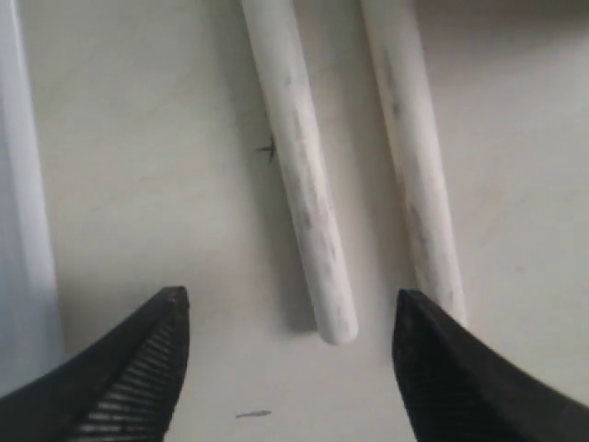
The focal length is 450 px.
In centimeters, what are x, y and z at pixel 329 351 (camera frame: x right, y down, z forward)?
(1.4, 5.7, 17.3)

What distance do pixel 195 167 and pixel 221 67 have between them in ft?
0.103

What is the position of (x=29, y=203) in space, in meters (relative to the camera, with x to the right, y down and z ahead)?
(-0.076, 0.001, 0.132)

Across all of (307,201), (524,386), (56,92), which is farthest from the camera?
(307,201)

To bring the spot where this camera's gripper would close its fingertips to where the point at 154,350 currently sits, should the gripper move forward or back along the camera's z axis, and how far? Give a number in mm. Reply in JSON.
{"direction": "back", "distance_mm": 28}

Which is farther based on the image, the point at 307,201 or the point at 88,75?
the point at 307,201

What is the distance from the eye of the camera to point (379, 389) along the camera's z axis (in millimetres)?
183

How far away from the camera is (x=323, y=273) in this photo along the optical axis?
0.160 metres

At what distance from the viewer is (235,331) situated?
0.537ft

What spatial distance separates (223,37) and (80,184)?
6.2cm

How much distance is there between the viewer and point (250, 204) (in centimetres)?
15.0

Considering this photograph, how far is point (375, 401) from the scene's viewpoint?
18.4 centimetres

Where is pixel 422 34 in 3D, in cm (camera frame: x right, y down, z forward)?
(4.0, -5.1, 14.1)

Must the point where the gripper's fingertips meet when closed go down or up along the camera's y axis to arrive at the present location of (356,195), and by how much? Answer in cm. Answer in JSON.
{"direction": "up", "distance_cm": 3.4}

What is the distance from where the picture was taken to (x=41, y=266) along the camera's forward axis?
0.139m

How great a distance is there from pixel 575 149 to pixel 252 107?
0.115 meters

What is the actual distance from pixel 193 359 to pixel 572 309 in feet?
0.495

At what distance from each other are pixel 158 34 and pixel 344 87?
0.057 meters

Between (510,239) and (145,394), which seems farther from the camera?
(510,239)

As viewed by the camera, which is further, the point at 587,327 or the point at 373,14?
the point at 587,327

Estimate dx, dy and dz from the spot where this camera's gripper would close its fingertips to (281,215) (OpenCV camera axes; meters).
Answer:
(-0.006, -0.027, 0.033)

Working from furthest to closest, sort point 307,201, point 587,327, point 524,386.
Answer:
1. point 587,327
2. point 307,201
3. point 524,386

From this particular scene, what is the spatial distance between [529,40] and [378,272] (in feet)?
0.300

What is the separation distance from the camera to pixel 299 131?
144 mm

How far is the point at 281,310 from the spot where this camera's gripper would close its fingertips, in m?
0.045

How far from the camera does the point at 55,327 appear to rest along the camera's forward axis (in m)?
0.147

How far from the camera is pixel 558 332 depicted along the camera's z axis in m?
0.188
